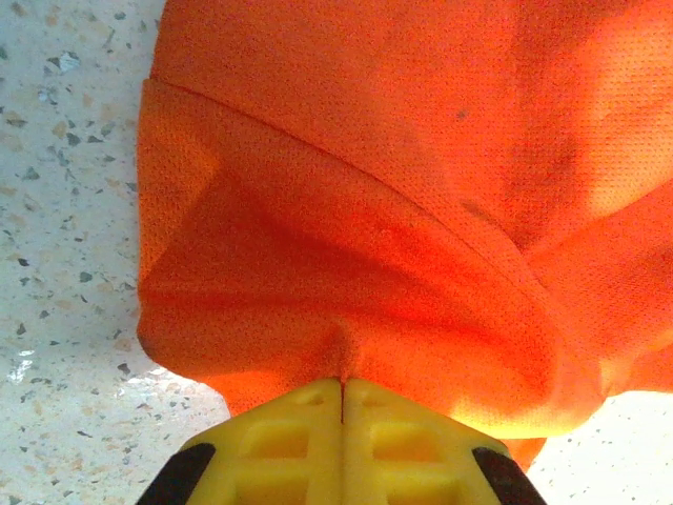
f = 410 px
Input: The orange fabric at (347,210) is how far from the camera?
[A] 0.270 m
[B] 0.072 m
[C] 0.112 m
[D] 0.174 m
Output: [C] 0.112 m
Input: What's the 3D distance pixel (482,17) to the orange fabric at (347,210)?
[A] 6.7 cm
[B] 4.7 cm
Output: [A] 6.7 cm
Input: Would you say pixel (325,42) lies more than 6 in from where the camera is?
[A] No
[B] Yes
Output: [A] No
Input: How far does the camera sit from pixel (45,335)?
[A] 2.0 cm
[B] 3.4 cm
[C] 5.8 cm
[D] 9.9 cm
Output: [D] 9.9 cm
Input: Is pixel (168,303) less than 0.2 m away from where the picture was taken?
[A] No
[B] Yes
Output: [B] Yes
